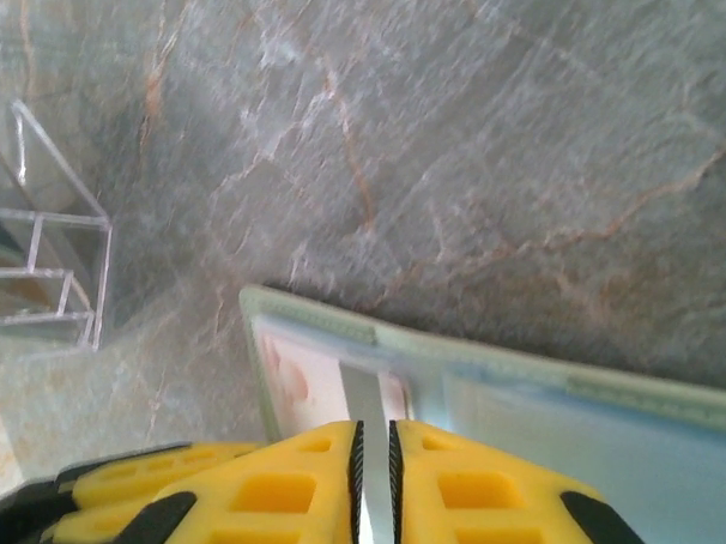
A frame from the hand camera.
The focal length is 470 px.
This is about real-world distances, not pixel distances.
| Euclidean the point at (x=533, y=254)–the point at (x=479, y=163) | 2.1 centimetres |
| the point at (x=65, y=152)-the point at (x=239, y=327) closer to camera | the point at (x=239, y=327) |
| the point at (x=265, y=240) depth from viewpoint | 14.2 centimetres |
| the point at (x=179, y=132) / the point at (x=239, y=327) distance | 6.9 centimetres |
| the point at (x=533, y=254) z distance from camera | 8.9 centimetres |
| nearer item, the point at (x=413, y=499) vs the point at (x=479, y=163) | the point at (x=413, y=499) |
